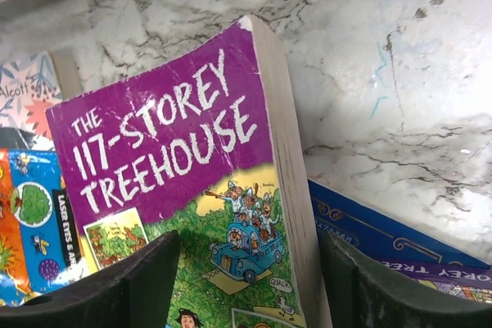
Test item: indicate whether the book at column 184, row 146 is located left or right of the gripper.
Left
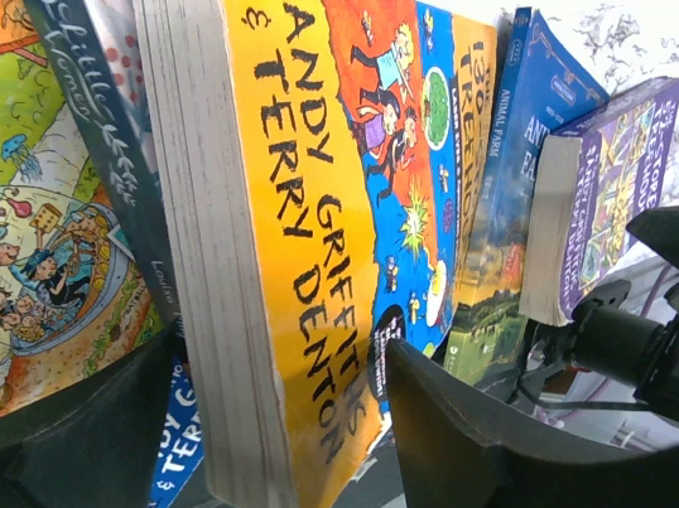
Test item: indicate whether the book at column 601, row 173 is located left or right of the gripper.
Right
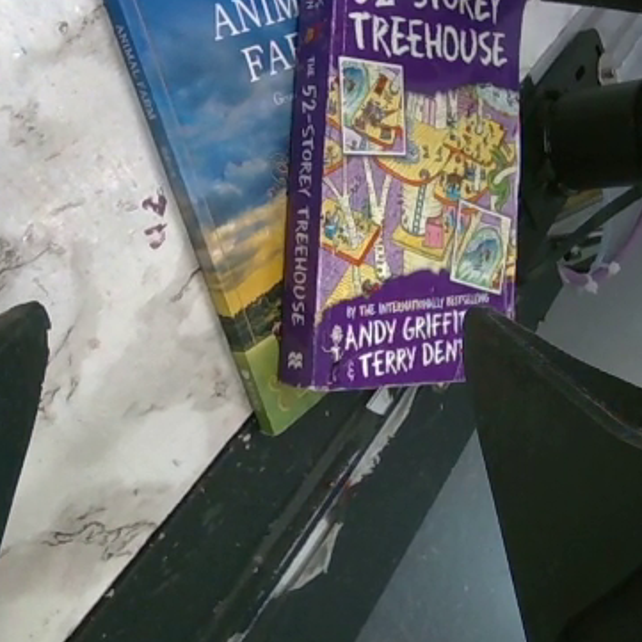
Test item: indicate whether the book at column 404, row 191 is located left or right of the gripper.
Right
